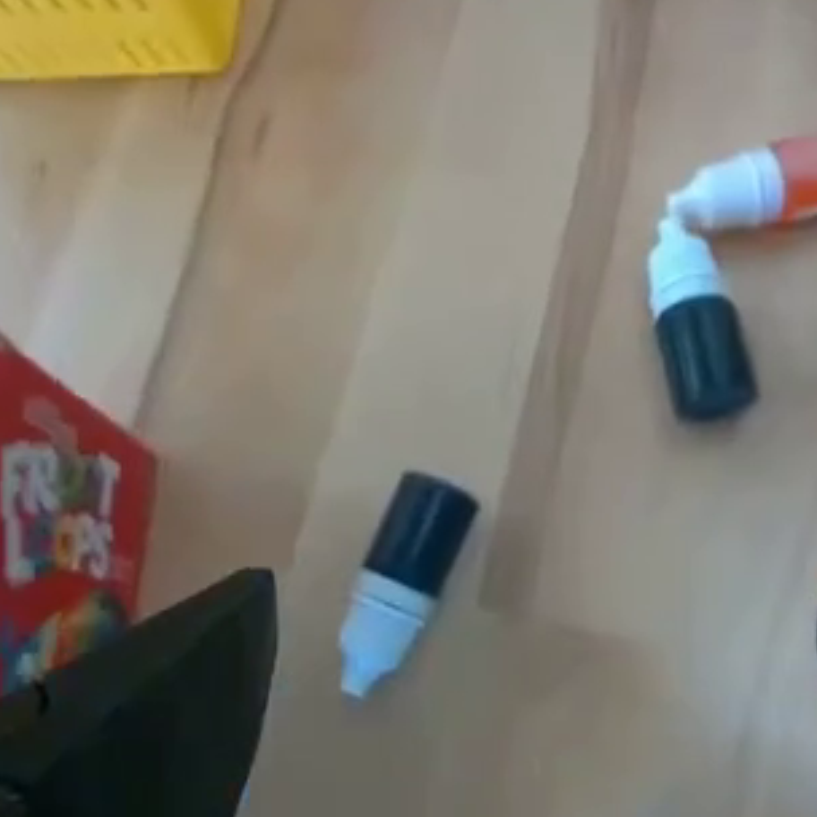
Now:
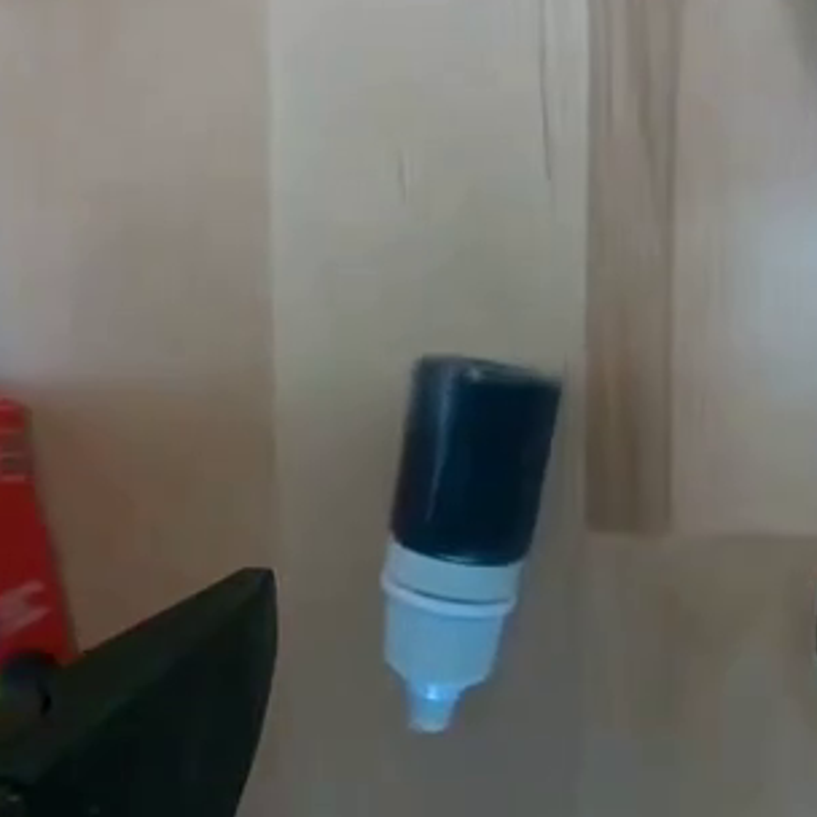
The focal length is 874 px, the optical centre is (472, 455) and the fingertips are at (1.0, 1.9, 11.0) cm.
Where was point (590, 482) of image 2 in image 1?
[484, 578]
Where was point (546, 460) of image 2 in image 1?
[463, 545]
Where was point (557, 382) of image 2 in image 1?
[479, 503]
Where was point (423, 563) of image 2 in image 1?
[380, 581]
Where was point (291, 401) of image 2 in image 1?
[324, 490]
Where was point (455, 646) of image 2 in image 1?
[385, 635]
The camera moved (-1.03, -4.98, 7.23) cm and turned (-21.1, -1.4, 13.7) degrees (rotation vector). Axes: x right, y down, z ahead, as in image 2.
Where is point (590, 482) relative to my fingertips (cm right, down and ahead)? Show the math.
Same point in image 1: (484, 578)
Lens distortion: small
With the camera's turn undone = (484, 578) rotated by (21.1, 1.4, -13.7) degrees = (496, 246)
Shift in y = 246 - 482 = -236 px
Pixels from centre = 246 - 455 = -209 px
Depth = (focal length * move down - pixels from centre * move ahead) / shift = (874 * (-4.98) - (-209) * 7.23) / (-236) = (-4352.52 - (-1511.07)) / (-236) = -2841.45 / (-236) = 12.0 cm
Right of the camera = (x - centre x) * depth / focal length = (590 - 472) * 12.0 / 874 = 1.6 cm
Down from the camera = (y - centre y) * depth / focal length = (482 - 455) * 12.0 / 874 = 0.4 cm
From the fingertips = (right, down, depth) - fingertips = (1.6, 0.4, 12.0) - (1.0, 1.9, 11.0) = (0.6, -1.5, 1.0) cm
If I closed now, would that point be between the fingertips? no
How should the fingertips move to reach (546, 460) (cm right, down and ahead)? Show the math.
Same point in image 1: (463, 545)
Lens distortion: small
With the camera's turn undone = (463, 545) rotated by (21.1, 1.4, -13.7) degrees = (467, 217)
Shift in y = 217 - 460 = -243 px
Pixels from centre = 217 - 455 = -238 px
Depth = (focal length * move down - pixels from centre * move ahead) / shift = (874 * (-4.98) - (-238) * 7.23) / (-243) = (-4352.52 - (-1720.74)) / (-243) = -2631.78 / (-243) = 10.8 cm
Right of the camera = (x - centre x) * depth / focal length = (546 - 472) * 10.8 / 874 = 0.9 cm
Down from the camera = (y - centre y) * depth / focal length = (460 - 455) * 10.8 / 874 = 0.1 cm
From the fingertips = (right, down, depth) - fingertips = (0.9, 0.1, 10.8) - (1.0, 1.9, 11.0) = (-0.1, -1.8, -0.2) cm
If I closed now, would that point be between the fingertips? maybe
